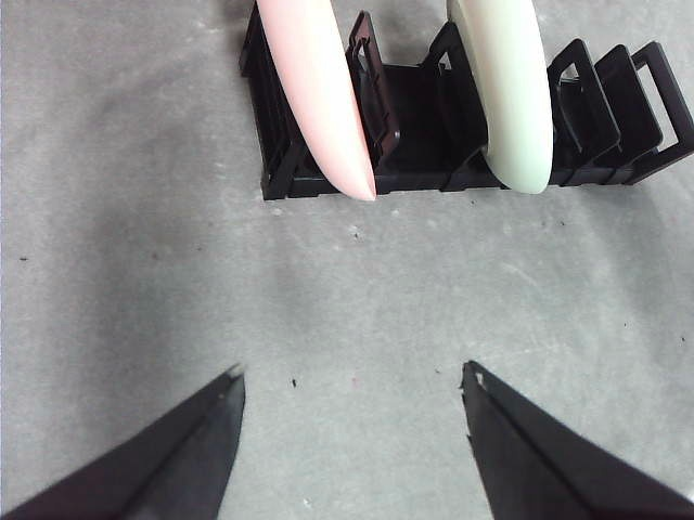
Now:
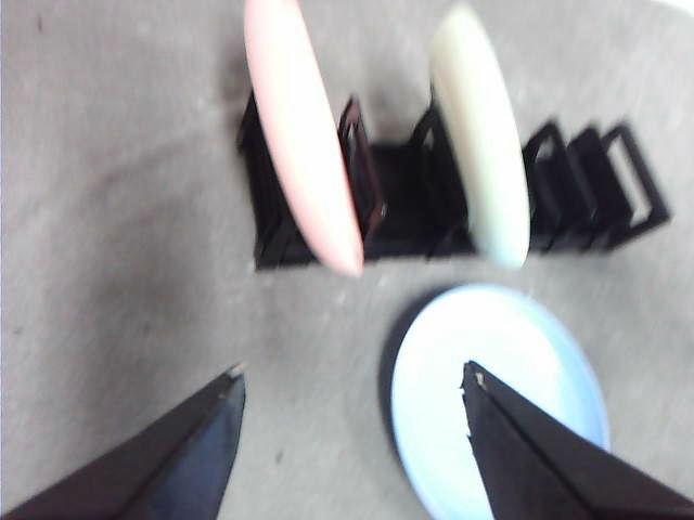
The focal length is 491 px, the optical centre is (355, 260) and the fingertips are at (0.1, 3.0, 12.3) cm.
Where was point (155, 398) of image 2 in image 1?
[167, 325]
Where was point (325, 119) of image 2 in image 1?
[333, 39]
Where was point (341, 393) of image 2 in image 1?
[355, 323]
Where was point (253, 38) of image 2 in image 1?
out of view
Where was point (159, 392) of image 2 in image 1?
[171, 320]
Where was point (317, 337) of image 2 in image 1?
[329, 266]
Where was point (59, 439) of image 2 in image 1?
[73, 364]
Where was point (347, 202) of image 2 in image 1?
[357, 127]
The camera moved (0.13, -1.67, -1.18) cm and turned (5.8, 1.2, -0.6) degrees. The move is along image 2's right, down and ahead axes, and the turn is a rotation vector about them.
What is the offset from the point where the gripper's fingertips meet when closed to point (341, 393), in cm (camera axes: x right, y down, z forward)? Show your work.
In image 1: (355, 323)
Lens distortion: small
With the camera's turn undone = (355, 323) rotated by (-5.8, -1.2, 0.6) degrees = (344, 374)
Shift in y = 374 − 393 = -19 px
Pixels from centre = 374 − 260 = 114 px
Depth = (focal length × move down − pixels from centre × move ahead) / shift = (491 × (-1.67) − 114 × (-1.18)) / (-19) = (-819.97 − (-134.52)) / (-19) = -685.45 / (-19) = 36.1 cm
Right of the camera = (x − centre x) × depth / focal length = (341 − 355) × 36.1 / 491 = -1.0 cm
Down from the camera = (y − centre y) × depth / focal length = (393 − 260) × 36.1 / 491 = 9.8 cm
Offset = (right, down, depth) − fingertips = (-1.0, 9.8, 36.1) − (0.1, 3.0, 12.3) = (-1.1, 6.8, 23.8) cm
Would the fingertips close on that exact spot? no
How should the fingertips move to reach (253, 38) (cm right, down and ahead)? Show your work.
In image 1: out of view, so can't triangulate
Estimated depth ≈ 27.2 cm
Right of the camera = (x − centre x) × depth / focal length = (253 − 355) × 27.2 / 491 = -5.7 cm
Down from the camera = (y − centre y) × depth / focal length = (38 − 260) × 27.2 / 491 = -12.3 cm
Offset = (right, down, depth) − fingertips = (-5.7, -12.3, 27.2) − (0.1, 3.0, 12.3) = (-5.8, -15.3, 14.9) cm
Would the fingertips close on that exact spot? no
